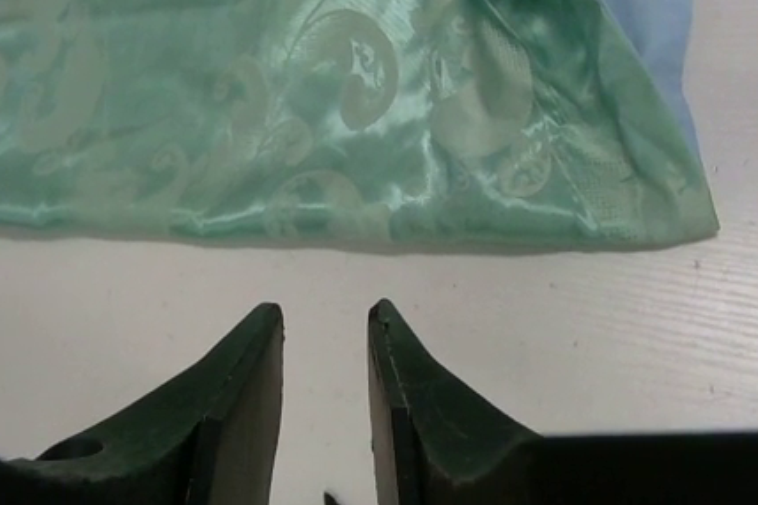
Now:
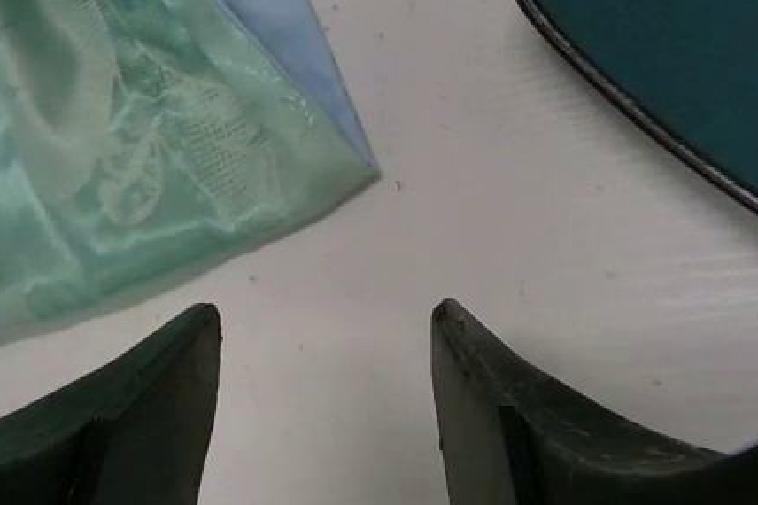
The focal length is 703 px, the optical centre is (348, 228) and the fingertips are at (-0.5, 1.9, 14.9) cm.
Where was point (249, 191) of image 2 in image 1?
[617, 209]
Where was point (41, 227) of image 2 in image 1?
[422, 170]
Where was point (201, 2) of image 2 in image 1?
[639, 78]
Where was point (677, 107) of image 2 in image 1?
out of view
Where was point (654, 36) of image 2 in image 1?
out of view
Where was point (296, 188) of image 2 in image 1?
[657, 220]
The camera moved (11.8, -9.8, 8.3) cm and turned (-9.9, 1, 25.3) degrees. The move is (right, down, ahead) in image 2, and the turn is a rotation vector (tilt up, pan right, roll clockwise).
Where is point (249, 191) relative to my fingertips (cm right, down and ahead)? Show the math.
In image 1: (617, 209)
Lens distortion: small
Without the rotation = (617, 209) rotated by (9.9, -1, -25.3) degrees = (551, -25)
Shift in x = 551 − 249 = 302 px
Pixels from centre = 551 − 348 = 203 px
Depth = (focal length × move right − pixels from centre × move ahead) ÷ shift = (703 × 11.8 − 203 × 8.3) ÷ 302 = (8295.4 − 1684.9) ÷ 302 = 6610.5 ÷ 302 = 21.9 cm
Right of the camera = (x − centre x) × depth ÷ focal length = (249 − 348) × 21.9 ÷ 703 = -3.1 cm
Down from the camera = (y − centre y) × depth ÷ focal length = (191 − 228) × 21.9 ÷ 703 = -1.2 cm
Offset = (right, down, depth) − fingertips = (-3.1, -1.2, 21.9) − (-0.5, 1.9, 14.9) = (-2.6, -3.1, 7.0) cm
Between the fingers? no
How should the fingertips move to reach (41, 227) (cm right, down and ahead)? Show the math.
In image 1: (422, 170)
Lens distortion: small
Without the rotation = (422, 170) rotated by (9.9, -1, -25.3) degrees = (352, 24)
Shift in x = 352 − 41 = 311 px
Pixels from centre = 352 − 348 = 4 px
Depth = (focal length × move right − pixels from centre × move ahead) ÷ shift = (703 × 11.8 − 4 × 8.3) ÷ 311 = (8295.4 − 33.2) ÷ 311 = 8262.2 ÷ 311 = 26.6 cm
Right of the camera = (x − centre x) × depth ÷ focal length = (41 − 348) × 26.6 ÷ 703 = -11.6 cm
Down from the camera = (y − centre y) × depth ÷ focal length = (227 − 228) × 26.6 ÷ 703 = 0.0 cm
Offset = (right, down, depth) − fingertips = (-11.6, 0.0, 26.6) − (-0.5, 1.9, 14.9) = (-11.1, -1.9, 11.7) cm
Between the fingers? no
